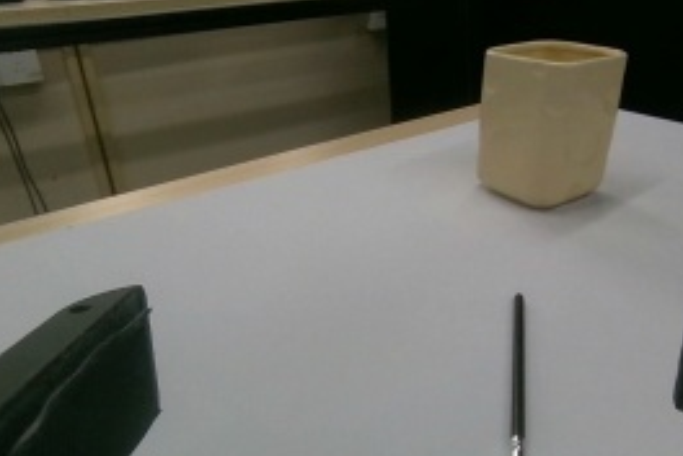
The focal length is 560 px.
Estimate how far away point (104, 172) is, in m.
1.45
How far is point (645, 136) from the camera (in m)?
0.57
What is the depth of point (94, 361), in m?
0.07
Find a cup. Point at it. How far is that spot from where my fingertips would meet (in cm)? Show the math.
Where the fingertips would meet: at (408, 307), depth ≈ 11.4 cm
Cup: at (552, 81), depth ≈ 37.7 cm
Forward = object depth - fingertip depth = 37.7 - 11.4 = 26.3 cm
Right of the fingertips ≈ 12.0 cm
Down from the fingertips ≈ -13.4 cm
Distance = √(forward² + right² + down²) = √(26.3² + 12.0² + (-13.4)²) = 31.9 cm
